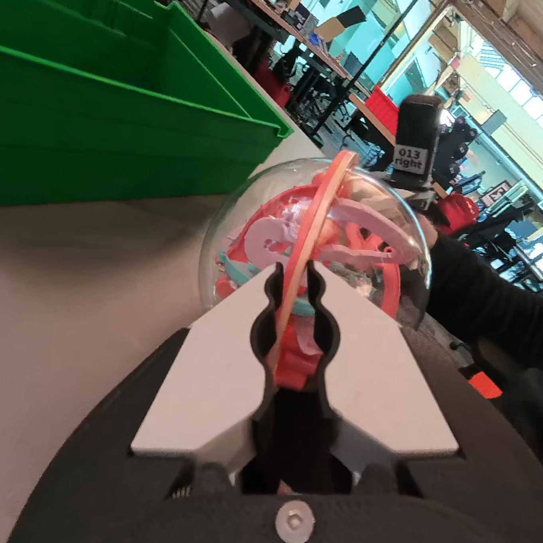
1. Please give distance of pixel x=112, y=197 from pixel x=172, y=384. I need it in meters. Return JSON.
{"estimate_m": 0.244}
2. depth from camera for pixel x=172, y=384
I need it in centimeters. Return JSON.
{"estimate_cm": 7.7}
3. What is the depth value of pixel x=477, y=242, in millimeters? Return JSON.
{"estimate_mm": 2892}
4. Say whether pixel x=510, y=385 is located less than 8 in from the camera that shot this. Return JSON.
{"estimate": false}
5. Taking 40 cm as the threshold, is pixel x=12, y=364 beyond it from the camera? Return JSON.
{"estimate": false}
